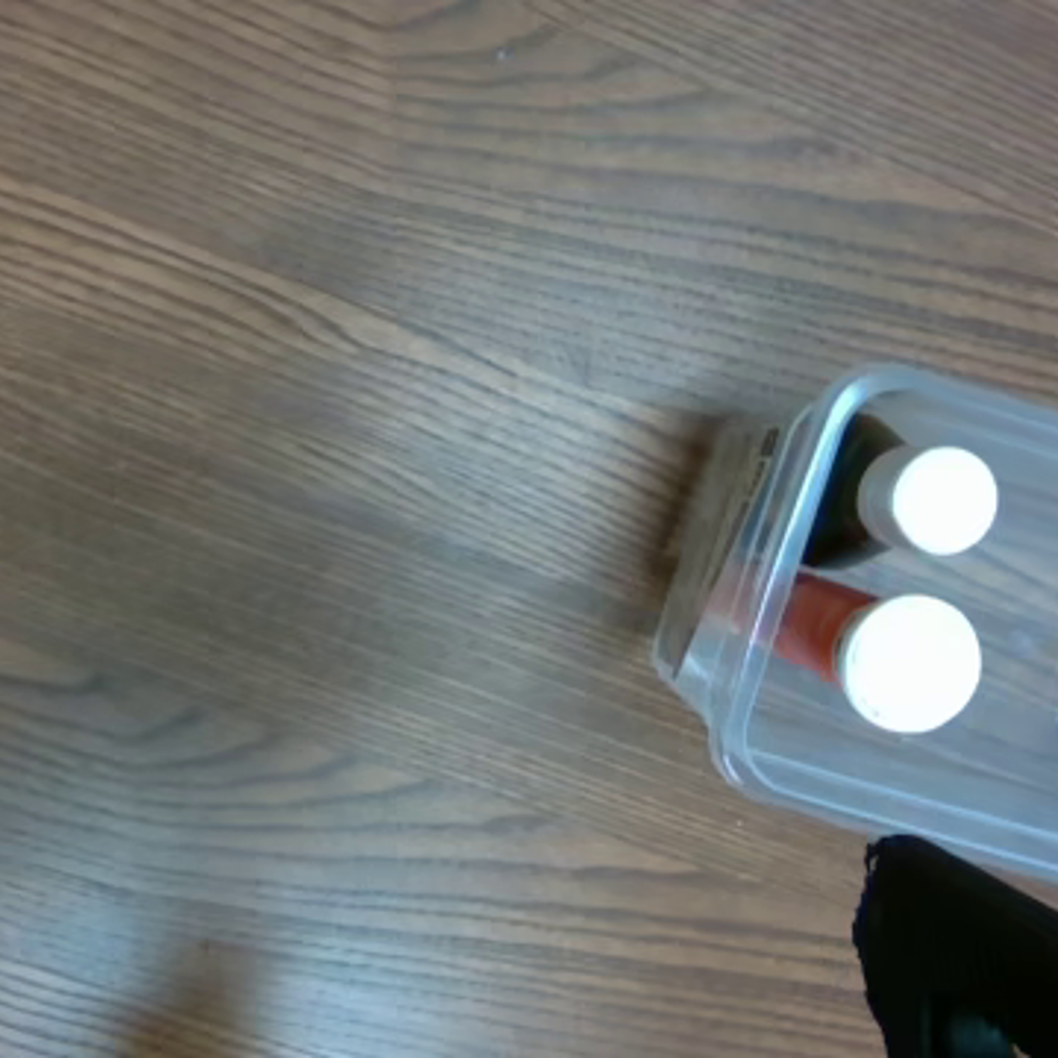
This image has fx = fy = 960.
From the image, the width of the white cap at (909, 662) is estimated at 3.6 centimeters.
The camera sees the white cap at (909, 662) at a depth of 23.0 centimeters.
